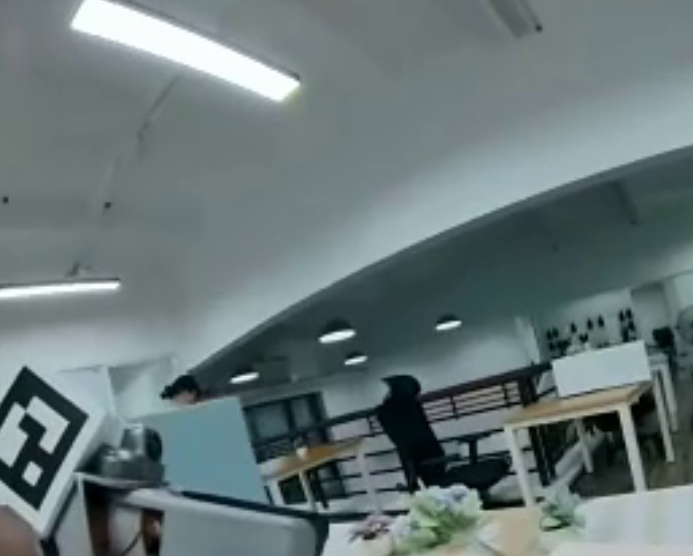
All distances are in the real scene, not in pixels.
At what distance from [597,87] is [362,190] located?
1.987 m

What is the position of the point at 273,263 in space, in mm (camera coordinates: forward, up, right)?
(4545, 154, -723)

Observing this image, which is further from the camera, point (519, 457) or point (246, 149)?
point (246, 149)

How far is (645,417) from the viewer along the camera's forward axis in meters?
2.655

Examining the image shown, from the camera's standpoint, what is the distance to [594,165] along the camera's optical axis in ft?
7.679

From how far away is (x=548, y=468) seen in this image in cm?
246.1

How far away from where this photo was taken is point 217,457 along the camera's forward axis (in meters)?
0.483

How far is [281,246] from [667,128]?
3.495 meters

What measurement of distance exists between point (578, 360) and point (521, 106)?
5.979 feet

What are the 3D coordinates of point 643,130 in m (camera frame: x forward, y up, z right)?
(2.140, 1.051, 1.664)

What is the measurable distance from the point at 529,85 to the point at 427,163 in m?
0.938

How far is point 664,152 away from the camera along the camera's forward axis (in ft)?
6.663

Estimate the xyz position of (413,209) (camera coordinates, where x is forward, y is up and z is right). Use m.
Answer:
(3.323, 0.537, 0.492)

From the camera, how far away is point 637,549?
23.5cm

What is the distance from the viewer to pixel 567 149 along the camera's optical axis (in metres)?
2.486

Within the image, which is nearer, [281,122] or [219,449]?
[219,449]

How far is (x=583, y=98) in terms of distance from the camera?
8.031 feet

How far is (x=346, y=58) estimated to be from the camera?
335.9 centimetres

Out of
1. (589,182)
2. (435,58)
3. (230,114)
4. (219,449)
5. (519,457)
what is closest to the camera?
(219,449)

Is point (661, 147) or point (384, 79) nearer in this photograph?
point (661, 147)

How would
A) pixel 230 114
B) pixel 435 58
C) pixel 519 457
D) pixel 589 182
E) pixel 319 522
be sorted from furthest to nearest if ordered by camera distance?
pixel 230 114 > pixel 435 58 > pixel 589 182 > pixel 519 457 > pixel 319 522

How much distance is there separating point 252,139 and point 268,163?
408mm

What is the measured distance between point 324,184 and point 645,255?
3.971 meters
